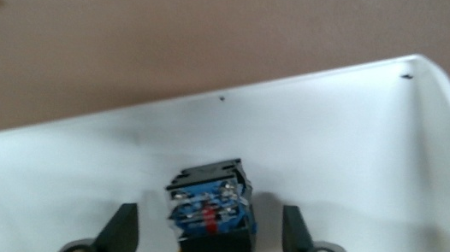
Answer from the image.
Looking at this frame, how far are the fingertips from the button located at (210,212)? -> 4 millimetres
